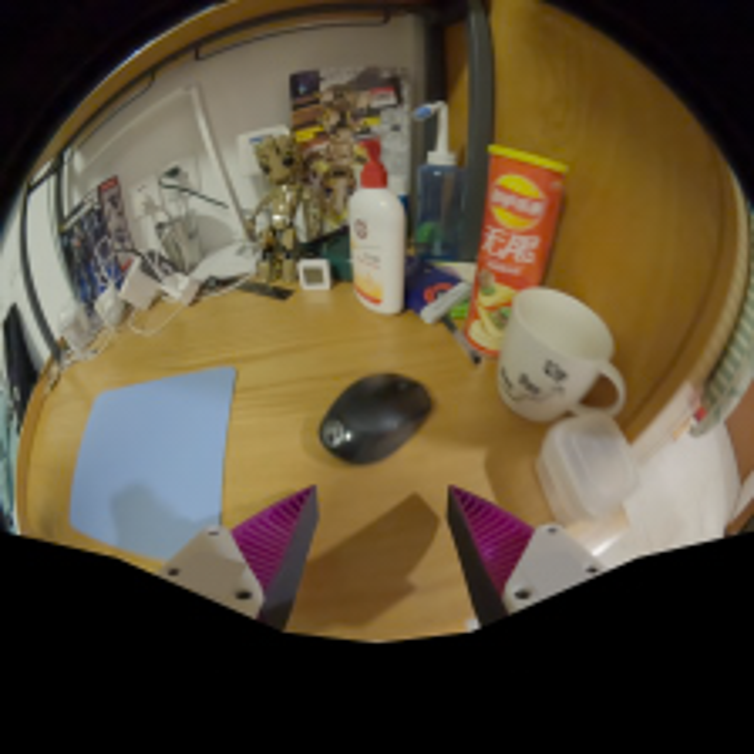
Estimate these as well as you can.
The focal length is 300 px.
* **the small dark mouse width across (m):** 0.057
